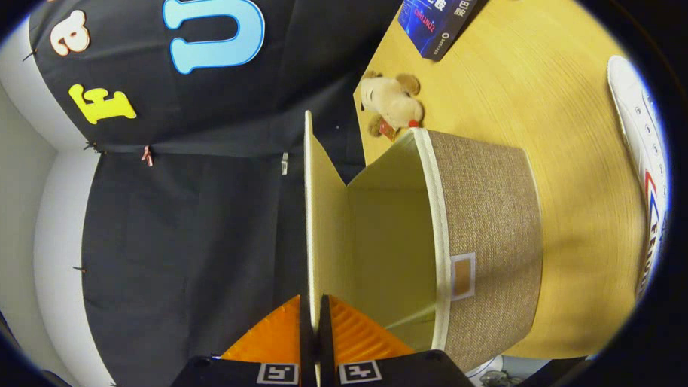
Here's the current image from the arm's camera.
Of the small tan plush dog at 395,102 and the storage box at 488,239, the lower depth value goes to the storage box.
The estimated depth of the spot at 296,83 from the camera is 801 millimetres.
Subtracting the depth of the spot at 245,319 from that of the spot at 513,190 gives -627 millimetres.
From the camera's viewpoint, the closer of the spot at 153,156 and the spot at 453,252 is the spot at 453,252.
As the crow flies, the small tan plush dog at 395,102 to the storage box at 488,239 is 385 millimetres.
